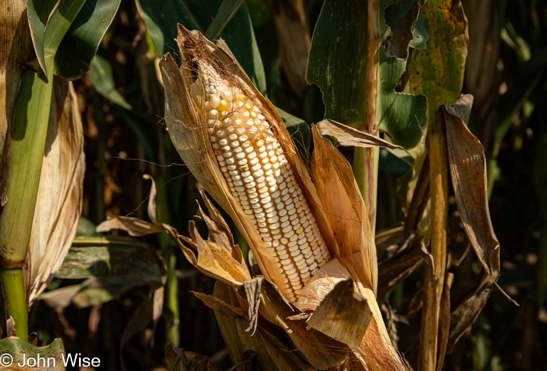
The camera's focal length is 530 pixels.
Before I do anything, I need to know how wide the corn cob @ x=262, y=180 is.
4.1 cm
Tell me the distance between the corn cob @ x=262, y=180 and the dried corn husk @ x=56, y=191.
19.9 cm
Let me know the depth of the corn cob @ x=262, y=180.
33.8 cm
